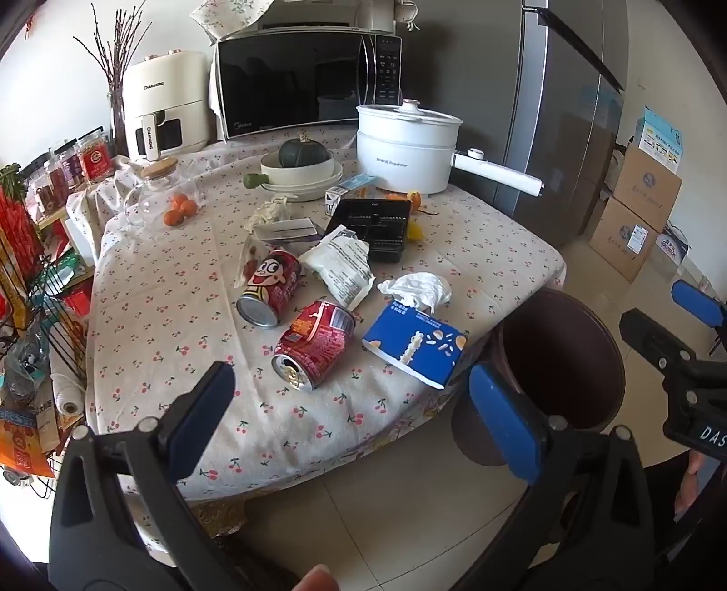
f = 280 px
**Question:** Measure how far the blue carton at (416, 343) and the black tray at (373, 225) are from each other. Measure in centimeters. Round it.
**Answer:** Estimated: 19 centimeters.

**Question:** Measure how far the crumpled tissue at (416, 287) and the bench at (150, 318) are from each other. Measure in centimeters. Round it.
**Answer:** Estimated: 34 centimeters.

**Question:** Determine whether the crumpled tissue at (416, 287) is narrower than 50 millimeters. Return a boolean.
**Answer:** false

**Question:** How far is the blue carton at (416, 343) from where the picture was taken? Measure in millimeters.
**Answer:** 259 millimeters from the camera.

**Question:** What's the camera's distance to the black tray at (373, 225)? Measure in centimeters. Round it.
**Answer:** 39 centimeters or so.

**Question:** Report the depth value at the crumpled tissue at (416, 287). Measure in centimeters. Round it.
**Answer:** That's 30 centimeters.

